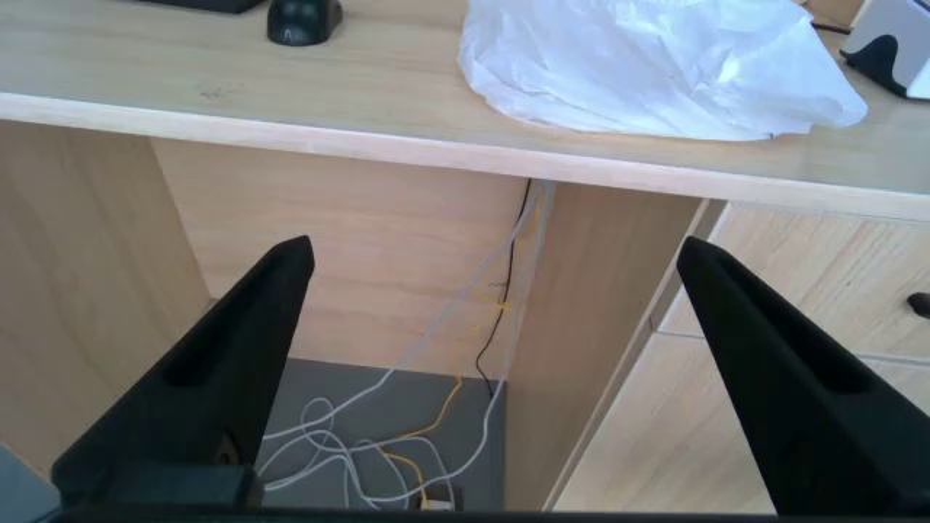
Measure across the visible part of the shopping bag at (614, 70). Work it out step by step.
Physical size ≈ 22.3 cm
Opposite edges: (462, 70), (840, 70)
Size in pixels = 840 - 462 = 378 px
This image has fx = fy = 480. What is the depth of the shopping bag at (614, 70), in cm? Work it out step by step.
Distance = focal length × physical size / size in pixels = 480 × 22.3 / 378 = 28.3 cm
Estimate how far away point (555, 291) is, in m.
0.760
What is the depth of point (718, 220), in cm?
29.8
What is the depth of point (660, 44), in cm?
23.8
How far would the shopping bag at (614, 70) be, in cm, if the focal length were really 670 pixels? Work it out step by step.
Distance = focal length × physical size / size in pixels = 670 × 22.3 / 378 = 39.5 cm
